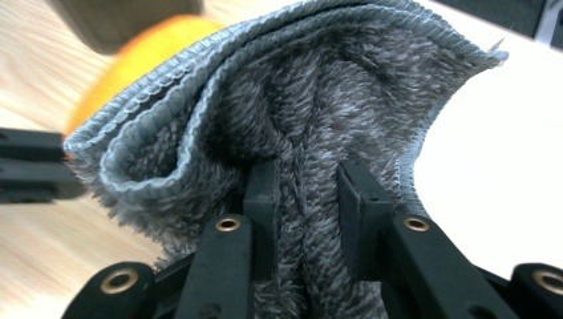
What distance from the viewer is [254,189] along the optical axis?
3.10 inches

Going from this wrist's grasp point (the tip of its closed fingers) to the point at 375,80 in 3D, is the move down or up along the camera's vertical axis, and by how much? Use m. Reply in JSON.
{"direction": "up", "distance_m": 0.035}

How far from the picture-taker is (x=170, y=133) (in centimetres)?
7.3

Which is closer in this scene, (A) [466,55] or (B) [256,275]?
(B) [256,275]

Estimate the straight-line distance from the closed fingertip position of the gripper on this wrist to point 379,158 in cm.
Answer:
3.3

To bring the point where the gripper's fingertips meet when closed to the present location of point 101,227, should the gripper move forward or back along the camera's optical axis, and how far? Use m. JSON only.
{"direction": "forward", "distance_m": 0.087}

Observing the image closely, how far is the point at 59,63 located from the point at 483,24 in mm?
469

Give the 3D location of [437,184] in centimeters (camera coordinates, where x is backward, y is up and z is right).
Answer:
(-23.9, -2.1, 13.0)

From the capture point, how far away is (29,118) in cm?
23.5

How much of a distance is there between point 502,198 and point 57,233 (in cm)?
34.0

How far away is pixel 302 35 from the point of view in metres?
0.082

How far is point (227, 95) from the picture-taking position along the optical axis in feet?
0.254

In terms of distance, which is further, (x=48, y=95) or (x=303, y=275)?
(x=48, y=95)

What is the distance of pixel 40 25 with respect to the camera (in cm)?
28.5

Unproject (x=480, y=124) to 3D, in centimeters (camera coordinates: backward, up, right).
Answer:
(-27.4, 3.3, 19.0)

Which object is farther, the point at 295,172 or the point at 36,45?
the point at 36,45

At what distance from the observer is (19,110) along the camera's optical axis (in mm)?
238

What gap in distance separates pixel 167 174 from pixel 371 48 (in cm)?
7.5

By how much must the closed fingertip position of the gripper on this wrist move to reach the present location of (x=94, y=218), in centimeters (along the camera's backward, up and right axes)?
(-9.0, -3.5, -14.0)

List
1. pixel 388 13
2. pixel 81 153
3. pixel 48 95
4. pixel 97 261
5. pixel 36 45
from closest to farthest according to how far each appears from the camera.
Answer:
pixel 81 153 < pixel 388 13 < pixel 97 261 < pixel 48 95 < pixel 36 45

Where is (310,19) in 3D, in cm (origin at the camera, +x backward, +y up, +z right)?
(-8.2, 4.0, 0.8)

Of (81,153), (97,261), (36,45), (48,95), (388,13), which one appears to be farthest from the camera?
(36,45)

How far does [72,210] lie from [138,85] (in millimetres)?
180

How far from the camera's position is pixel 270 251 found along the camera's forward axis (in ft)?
0.244

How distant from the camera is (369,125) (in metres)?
0.111

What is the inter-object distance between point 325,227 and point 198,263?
0.168 feet
